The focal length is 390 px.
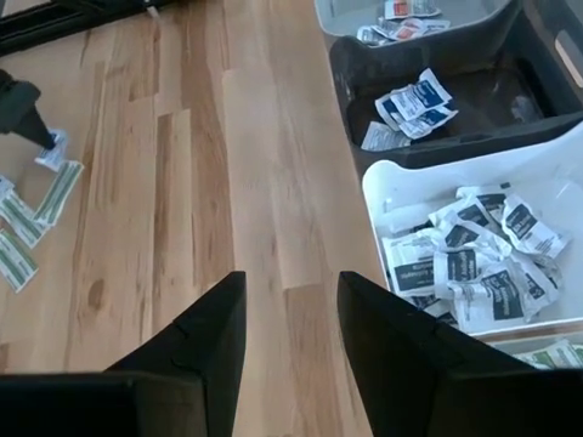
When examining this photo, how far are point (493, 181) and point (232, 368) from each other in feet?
1.11

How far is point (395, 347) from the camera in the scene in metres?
0.07

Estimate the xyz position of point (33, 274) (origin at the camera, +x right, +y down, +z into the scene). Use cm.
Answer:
(-29.1, 6.4, 41.7)

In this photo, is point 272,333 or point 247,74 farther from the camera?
point 247,74

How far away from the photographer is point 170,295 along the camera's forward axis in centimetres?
38.0

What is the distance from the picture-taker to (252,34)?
520 mm

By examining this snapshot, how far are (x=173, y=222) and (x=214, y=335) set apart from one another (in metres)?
0.37

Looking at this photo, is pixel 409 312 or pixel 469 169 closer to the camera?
pixel 409 312

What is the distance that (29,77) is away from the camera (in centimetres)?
57.3

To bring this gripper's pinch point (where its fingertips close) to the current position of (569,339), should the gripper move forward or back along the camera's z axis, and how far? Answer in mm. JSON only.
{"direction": "forward", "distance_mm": 152}

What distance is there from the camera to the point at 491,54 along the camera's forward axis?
0.42m

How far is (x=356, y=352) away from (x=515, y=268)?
254 mm

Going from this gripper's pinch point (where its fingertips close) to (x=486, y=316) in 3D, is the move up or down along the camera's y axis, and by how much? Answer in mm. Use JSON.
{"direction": "down", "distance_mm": 52}

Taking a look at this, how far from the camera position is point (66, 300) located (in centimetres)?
39.6

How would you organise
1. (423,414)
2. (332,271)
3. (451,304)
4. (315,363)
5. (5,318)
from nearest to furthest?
(423,414), (451,304), (315,363), (332,271), (5,318)

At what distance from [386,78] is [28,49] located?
57.8 cm

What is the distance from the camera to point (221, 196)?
0.42 meters

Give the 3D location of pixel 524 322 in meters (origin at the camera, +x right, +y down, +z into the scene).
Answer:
(0.165, 0.074, 0.292)

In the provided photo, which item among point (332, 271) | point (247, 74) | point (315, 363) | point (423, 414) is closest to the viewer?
point (423, 414)

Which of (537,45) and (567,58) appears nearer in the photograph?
(567,58)

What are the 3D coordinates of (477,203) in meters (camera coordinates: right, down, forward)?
(0.158, -0.013, 0.347)

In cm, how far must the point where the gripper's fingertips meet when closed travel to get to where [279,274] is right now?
26.3

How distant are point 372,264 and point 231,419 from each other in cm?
29.2

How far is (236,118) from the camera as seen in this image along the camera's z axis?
0.46 metres

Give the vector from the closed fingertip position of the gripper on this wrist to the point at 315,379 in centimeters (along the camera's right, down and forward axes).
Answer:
(1.8, 11.4, 21.7)

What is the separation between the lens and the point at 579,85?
1.100 feet

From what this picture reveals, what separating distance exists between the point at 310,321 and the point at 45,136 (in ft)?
1.25
